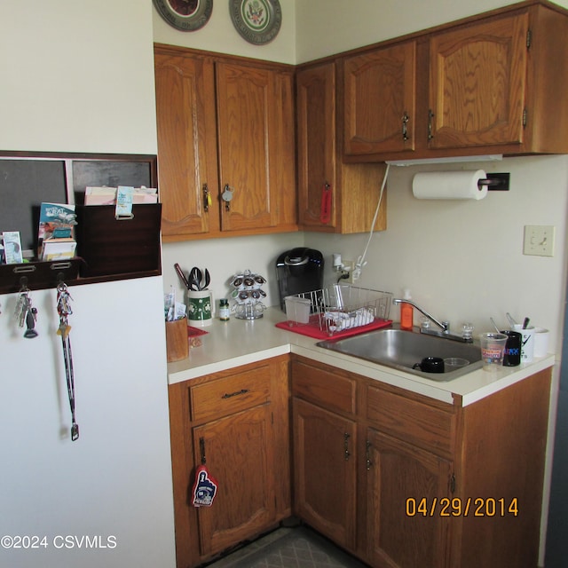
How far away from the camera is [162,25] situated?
89.6 inches

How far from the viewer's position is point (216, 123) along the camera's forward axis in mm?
2361

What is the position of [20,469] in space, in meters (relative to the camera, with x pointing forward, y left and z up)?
(1.69, 0.77, -0.55)

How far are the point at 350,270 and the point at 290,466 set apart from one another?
0.95 metres

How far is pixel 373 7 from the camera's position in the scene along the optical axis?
90.1 inches

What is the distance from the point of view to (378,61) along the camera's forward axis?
7.16 ft

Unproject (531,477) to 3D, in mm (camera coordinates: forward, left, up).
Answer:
(2062, -888, -693)

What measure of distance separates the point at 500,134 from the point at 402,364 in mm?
999

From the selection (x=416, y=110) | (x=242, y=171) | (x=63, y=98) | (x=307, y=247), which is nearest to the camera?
(x=63, y=98)

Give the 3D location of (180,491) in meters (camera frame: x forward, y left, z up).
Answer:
(2.09, 0.38, -0.76)

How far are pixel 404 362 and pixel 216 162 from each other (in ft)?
3.74

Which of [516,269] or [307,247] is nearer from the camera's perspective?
[516,269]

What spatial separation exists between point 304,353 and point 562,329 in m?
0.94

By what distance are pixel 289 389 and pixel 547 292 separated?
1.05 meters

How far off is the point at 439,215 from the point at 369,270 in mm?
463

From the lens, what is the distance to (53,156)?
164cm

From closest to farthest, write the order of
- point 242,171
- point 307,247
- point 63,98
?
1. point 63,98
2. point 242,171
3. point 307,247

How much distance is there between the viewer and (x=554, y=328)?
6.66ft

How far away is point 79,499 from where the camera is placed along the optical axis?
181 centimetres

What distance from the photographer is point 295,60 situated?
2.66 m

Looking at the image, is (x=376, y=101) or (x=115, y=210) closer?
(x=115, y=210)

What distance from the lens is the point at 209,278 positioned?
103 inches
